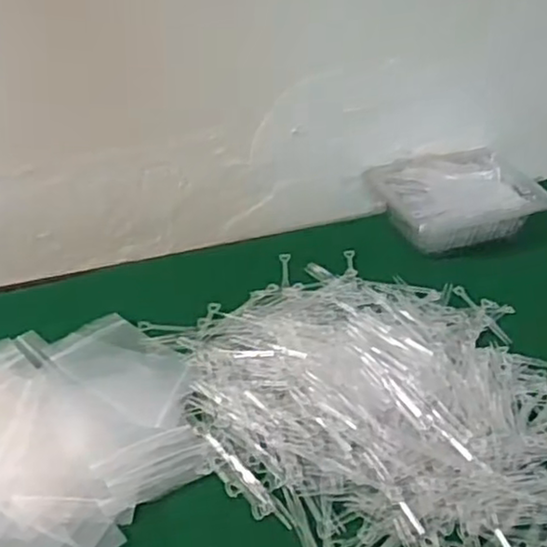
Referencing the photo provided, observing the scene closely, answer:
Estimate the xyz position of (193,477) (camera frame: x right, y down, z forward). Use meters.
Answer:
(-0.059, 0.152, 0.509)

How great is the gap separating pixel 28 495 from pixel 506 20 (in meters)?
0.701

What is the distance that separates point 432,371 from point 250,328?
168 millimetres

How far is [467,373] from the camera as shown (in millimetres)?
557

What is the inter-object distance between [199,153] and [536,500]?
44.4cm

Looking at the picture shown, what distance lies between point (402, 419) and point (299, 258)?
242 mm

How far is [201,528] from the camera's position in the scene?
481 millimetres

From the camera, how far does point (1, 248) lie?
0.664 meters

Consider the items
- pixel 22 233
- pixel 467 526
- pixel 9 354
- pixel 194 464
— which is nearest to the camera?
pixel 467 526

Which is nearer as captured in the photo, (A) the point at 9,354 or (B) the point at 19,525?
(B) the point at 19,525

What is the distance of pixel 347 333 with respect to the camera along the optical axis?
599 millimetres

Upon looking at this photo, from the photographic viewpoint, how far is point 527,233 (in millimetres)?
741

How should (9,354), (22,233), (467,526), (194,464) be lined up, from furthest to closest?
(22,233)
(9,354)
(194,464)
(467,526)

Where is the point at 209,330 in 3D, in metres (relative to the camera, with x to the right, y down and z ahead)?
(-0.057, 0.053, 0.628)

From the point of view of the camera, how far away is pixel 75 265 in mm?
695

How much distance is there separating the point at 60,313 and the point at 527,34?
606 mm

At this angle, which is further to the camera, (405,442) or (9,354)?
(9,354)

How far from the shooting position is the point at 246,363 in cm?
58.2

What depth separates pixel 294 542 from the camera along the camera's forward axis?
1.539 feet

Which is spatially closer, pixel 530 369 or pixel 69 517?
pixel 69 517

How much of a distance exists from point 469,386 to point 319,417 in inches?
5.07

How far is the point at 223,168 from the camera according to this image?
702 millimetres

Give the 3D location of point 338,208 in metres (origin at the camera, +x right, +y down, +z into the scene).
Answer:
(0.073, -0.072, 0.761)
